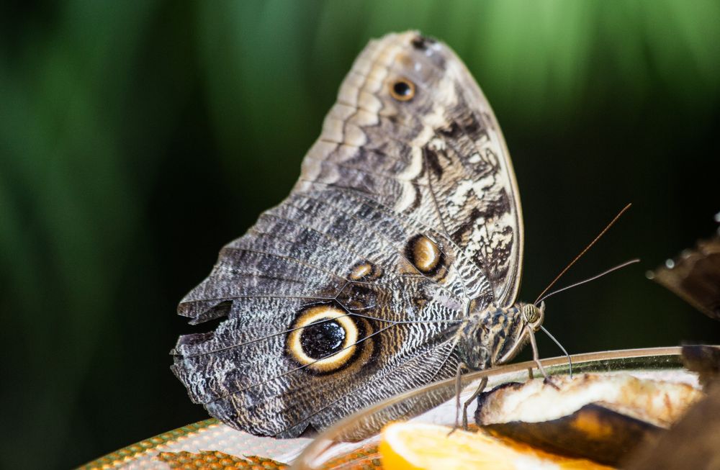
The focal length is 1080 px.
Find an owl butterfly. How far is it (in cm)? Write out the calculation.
Pixel: (370, 256)
Endpoints: (243, 429), (482, 95)
Span in the image = sqrt((482 - 243)**2 + (429 - 95)**2) = 411 px
Actual span ~ 9.8 cm
Distance = focal length * actual span / span in the image = 1080 * 9.8 / 411 = 25.8 cm
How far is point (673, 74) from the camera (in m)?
0.330
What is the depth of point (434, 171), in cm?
26.1
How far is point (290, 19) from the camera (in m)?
0.333
